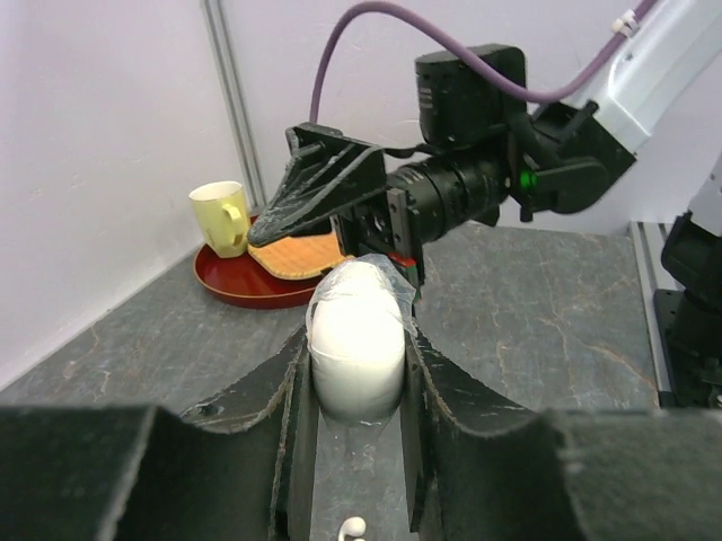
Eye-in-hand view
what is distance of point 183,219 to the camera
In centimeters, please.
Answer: 80.6 centimeters
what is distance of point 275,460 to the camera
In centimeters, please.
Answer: 6.7 centimeters
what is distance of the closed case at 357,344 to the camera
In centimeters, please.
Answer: 10.7 centimeters
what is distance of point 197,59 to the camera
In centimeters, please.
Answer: 78.3 centimeters
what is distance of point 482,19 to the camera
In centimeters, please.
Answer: 65.1 centimeters
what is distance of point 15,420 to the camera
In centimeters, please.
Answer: 3.4 centimeters
